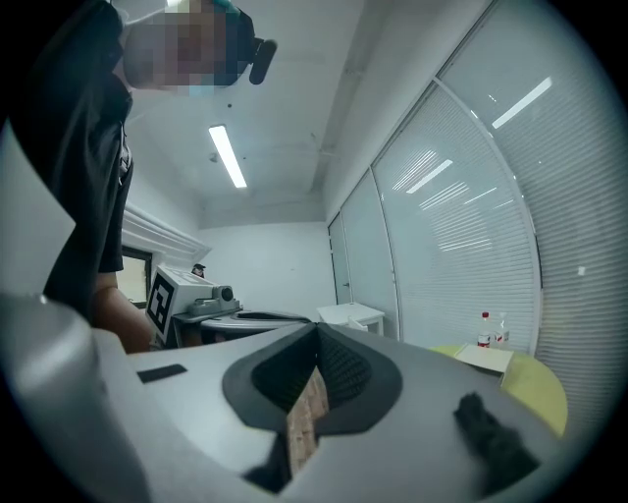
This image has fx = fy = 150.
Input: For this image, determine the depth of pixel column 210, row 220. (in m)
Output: 3.208 meters.
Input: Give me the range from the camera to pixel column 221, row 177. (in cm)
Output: Looks like 269.2 centimeters.
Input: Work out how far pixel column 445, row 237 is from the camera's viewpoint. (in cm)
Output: I'd say 81.9 centimeters.
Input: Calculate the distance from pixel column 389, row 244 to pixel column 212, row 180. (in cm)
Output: My estimate is 359.2 centimeters.
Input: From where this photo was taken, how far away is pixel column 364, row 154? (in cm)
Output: I'd say 163.6 centimeters.
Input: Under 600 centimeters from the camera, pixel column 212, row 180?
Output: yes
